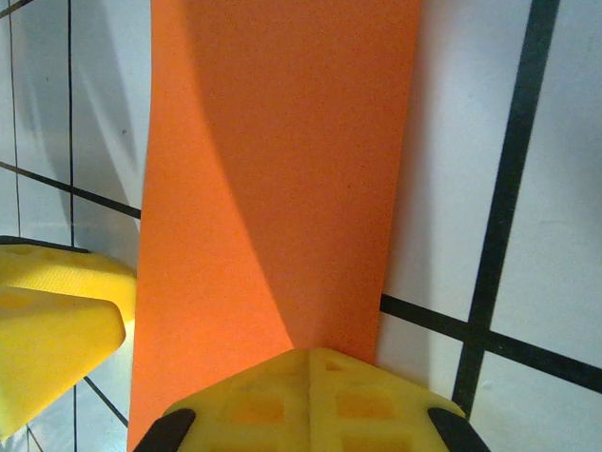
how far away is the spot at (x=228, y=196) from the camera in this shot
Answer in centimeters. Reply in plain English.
The spot at (x=228, y=196) sits 10.9 cm from the camera.
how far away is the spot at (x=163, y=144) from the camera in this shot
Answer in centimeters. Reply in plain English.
The spot at (x=163, y=144) sits 12.9 cm from the camera.
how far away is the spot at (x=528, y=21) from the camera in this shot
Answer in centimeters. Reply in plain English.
The spot at (x=528, y=21) sits 6.1 cm from the camera.
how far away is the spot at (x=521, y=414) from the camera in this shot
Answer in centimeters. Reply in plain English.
The spot at (x=521, y=414) sits 6.6 cm from the camera.
